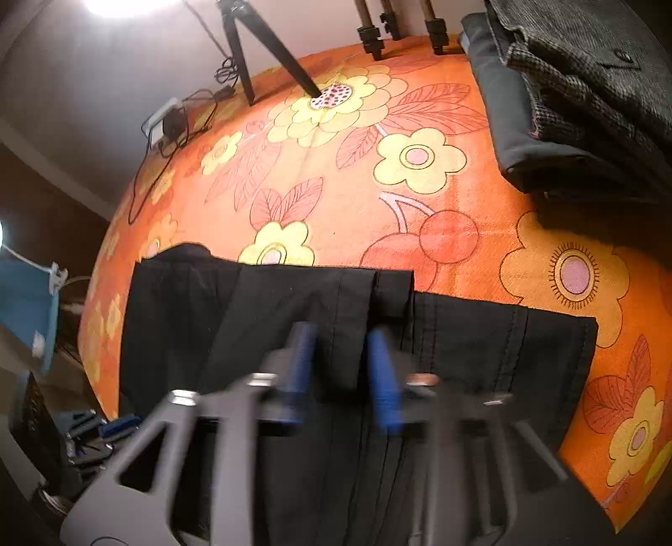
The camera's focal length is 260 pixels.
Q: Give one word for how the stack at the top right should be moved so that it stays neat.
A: Carefully
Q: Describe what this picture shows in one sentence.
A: A gripper with blue-tipped fingers is over a black garment on an orange floral tablecloth, with a stack of folded grey clothes and some tripod legs nearby.
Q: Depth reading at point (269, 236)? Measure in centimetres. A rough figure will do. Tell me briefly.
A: 19 cm, roughly.
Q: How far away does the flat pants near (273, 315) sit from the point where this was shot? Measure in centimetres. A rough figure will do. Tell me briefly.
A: 13 cm, roughly.
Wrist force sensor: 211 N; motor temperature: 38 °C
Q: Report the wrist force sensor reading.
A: The wrist force sensor reads 211 N.
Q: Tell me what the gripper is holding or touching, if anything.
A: Its fingers are over the black fabric, but it isn't clear that they are gripping it.
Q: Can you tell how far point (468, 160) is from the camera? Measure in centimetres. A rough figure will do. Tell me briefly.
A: Close to 16 cm.
